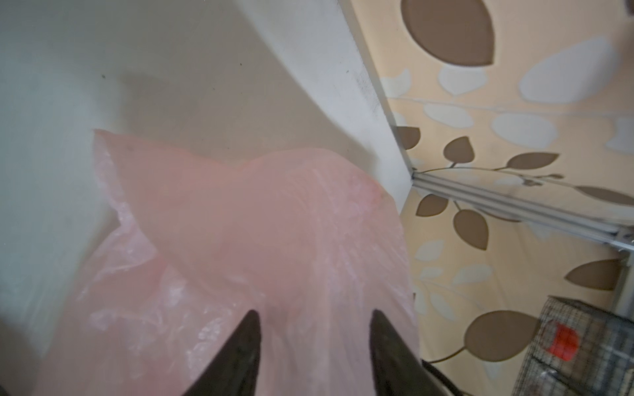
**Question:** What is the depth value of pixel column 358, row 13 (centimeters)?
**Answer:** 24.7 centimeters

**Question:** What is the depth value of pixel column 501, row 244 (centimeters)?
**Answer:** 51.1 centimeters

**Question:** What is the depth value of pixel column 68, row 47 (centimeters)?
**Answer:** 9.6 centimeters

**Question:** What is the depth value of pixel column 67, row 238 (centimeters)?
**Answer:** 11.3 centimeters

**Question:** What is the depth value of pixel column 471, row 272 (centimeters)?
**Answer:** 52.6 centimeters

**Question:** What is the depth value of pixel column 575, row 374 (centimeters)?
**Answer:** 33.0 centimeters

